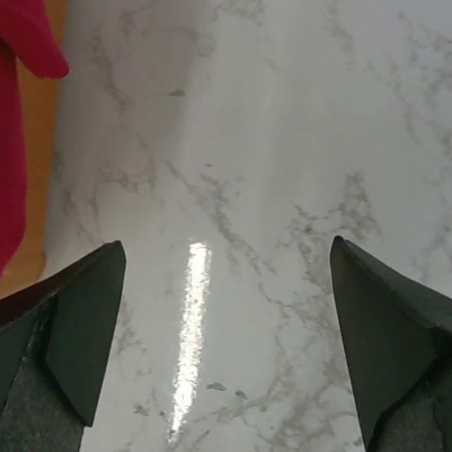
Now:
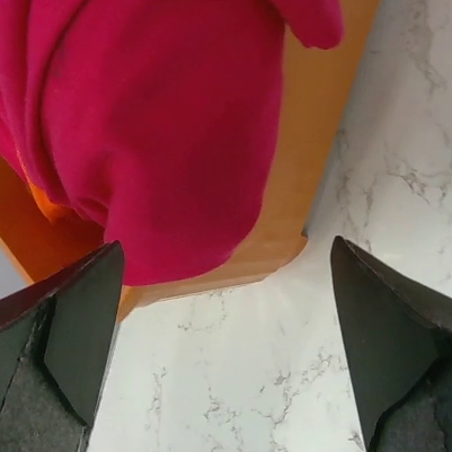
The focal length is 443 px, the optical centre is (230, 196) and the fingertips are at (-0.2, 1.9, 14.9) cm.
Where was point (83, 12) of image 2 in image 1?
out of view
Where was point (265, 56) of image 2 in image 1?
[4, 91]
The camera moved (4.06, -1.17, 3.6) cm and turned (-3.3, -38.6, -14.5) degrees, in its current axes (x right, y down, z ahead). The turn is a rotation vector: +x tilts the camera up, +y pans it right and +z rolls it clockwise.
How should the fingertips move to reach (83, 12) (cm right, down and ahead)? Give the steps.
Same point in image 1: out of view, so can't triangulate
Depth by eye: about 13.8 cm
Right of the camera = (x - centre x) * depth / focal length = (83 - 230) * 13.8 / 443 = -4.6 cm
Down from the camera = (y - centre y) * depth / focal length = (12 - 196) * 13.8 / 443 = -5.7 cm
Offset = (right, down, depth) - fingertips = (-4.6, -5.7, 13.8) - (-0.2, 1.9, 14.9) = (-4.4, -7.6, -1.1) cm
Would the fingertips close on that exact spot? no
